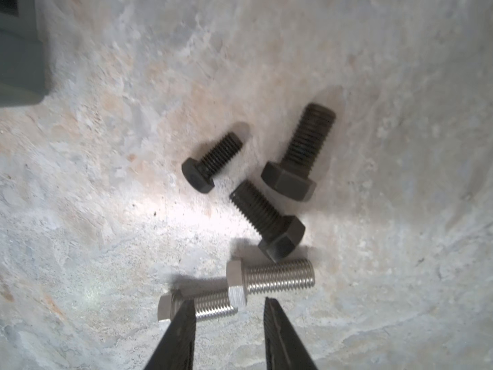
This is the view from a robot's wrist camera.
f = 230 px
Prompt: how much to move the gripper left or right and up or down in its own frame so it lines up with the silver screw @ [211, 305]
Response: Left: 0.010 m and down: 0.043 m.

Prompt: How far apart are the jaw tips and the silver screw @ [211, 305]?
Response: About 0.056 m.

